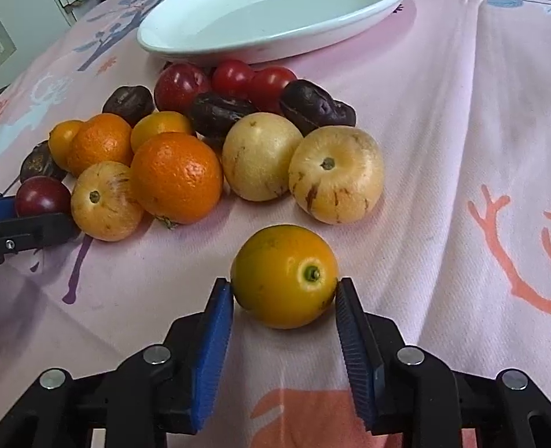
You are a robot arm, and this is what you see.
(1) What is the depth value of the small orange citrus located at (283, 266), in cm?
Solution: Looks like 10.9 centimetres.
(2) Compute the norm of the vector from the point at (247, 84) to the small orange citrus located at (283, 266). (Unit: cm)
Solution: Roughly 14.5 centimetres in a straight line.
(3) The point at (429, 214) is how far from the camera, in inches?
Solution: About 5.6 inches.
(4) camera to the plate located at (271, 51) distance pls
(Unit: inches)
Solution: The plate located at (271, 51) sits about 8.2 inches away.
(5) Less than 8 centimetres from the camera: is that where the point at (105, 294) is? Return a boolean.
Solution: False
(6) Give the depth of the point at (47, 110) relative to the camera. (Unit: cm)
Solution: Its depth is about 32.6 centimetres.
